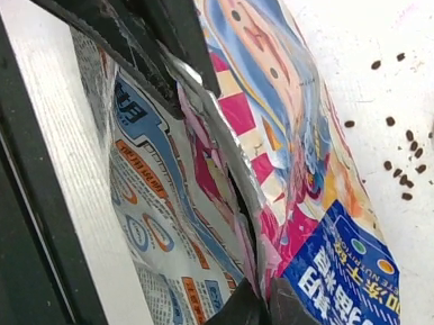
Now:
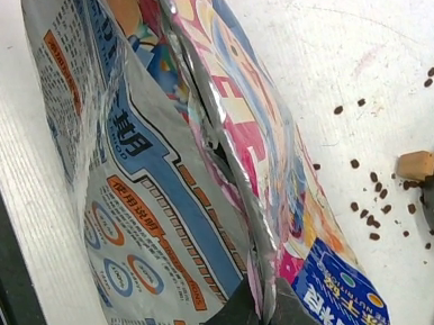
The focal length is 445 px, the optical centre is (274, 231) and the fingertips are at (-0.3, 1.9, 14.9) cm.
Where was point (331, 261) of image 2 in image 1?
[344, 226]
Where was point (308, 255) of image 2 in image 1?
[323, 218]
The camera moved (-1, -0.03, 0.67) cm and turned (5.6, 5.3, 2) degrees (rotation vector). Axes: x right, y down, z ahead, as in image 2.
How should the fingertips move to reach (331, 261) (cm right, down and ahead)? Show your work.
In image 1: (344, 226)
Lens distortion: too large to triangulate
Depth by eye ≈ 25.7 cm
Right of the camera = (x - centre x) · depth / focal length = (331 - 274) · 25.7 / 445 = 3.3 cm
Down from the camera = (y - centre y) · depth / focal length = (261 - 231) · 25.7 / 445 = 1.7 cm
From the fingertips = (right, down, depth) - fingertips = (3.3, 1.7, 25.7) - (-0.3, 1.9, 14.9) = (3.6, -0.2, 10.8) cm
Would closing now pinch that exact spot? no
